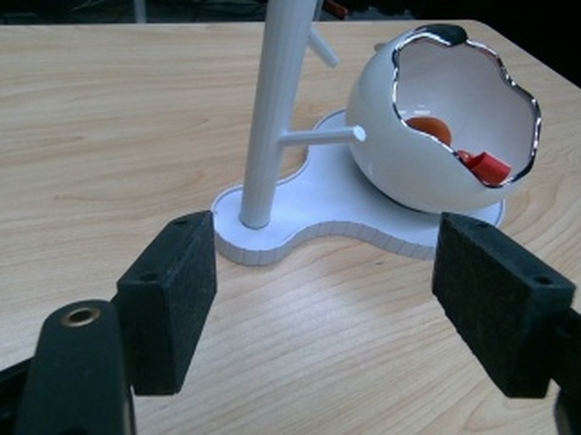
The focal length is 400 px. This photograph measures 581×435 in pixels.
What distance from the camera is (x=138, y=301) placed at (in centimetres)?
6.8

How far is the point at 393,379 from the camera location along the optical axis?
0.727 ft

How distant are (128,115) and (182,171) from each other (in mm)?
78

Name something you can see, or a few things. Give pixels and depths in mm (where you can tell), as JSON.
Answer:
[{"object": "bowl", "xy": [438, 127]}, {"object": "post", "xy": [276, 109], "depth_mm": 192}]

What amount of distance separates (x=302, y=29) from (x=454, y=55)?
0.180m

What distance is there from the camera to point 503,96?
29.6 centimetres

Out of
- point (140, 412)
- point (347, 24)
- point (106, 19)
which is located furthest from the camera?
point (106, 19)

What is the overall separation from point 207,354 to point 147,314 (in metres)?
0.153

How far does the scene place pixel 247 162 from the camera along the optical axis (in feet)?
0.729

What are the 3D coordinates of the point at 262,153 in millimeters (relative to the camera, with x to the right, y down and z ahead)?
(-15, -34, 211)

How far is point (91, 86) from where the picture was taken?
33.8 cm

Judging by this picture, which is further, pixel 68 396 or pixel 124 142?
pixel 124 142

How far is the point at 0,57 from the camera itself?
1.112 ft

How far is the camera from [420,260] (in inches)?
11.17

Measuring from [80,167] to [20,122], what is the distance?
2.67 inches

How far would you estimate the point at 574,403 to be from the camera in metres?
0.064

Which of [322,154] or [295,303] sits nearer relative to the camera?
[295,303]

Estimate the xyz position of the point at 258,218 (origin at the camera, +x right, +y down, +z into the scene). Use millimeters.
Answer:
(-20, 1, 249)
